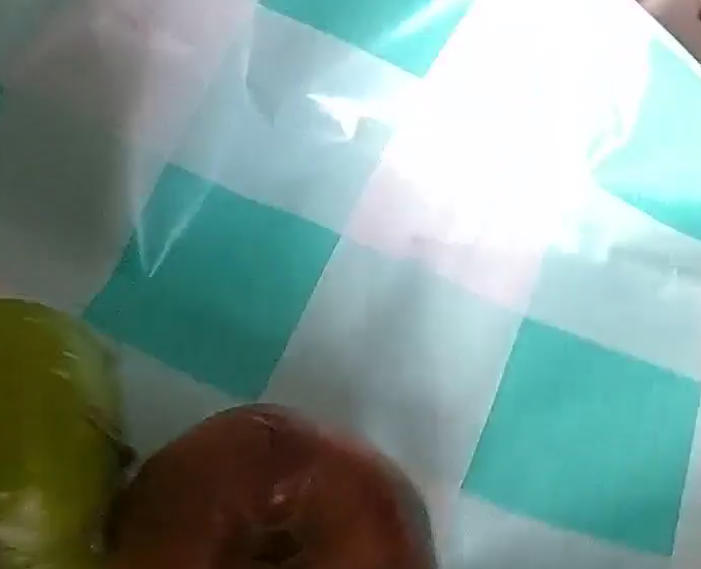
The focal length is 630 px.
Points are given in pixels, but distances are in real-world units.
The vector from the spot at <135, 240> to the spot at <331, 347> has a length of 8.2 centimeters.
From where the picture was taken, the spot at <69, 21> is about 21.3 centimeters away.
The spot at <252, 261> has a depth from the camera of 22.7 centimeters.
The distance of the spot at <69, 21> from the spot at <137, 110> is about 4.9 centimeters.
As the crow flies, the spot at <143, 12> to the spot at <269, 131> is 6.8 centimeters.
